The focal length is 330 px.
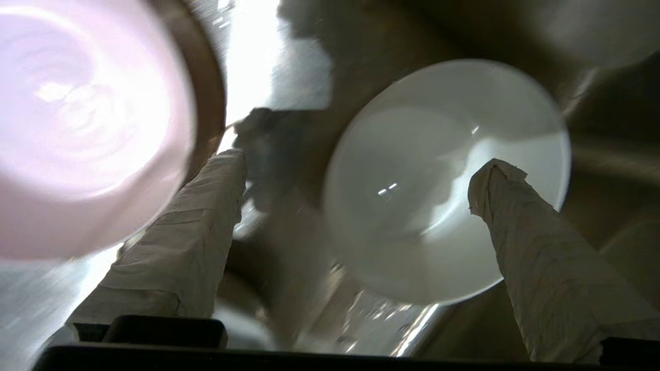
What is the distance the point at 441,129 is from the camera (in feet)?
0.686

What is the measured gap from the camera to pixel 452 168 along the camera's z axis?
0.721 ft

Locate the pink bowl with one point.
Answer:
(78, 128)

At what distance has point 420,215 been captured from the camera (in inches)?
8.86

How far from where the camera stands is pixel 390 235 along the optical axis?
0.222m

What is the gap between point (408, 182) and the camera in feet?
0.713

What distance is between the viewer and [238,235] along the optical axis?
0.210 metres

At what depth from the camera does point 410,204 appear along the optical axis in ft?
0.727
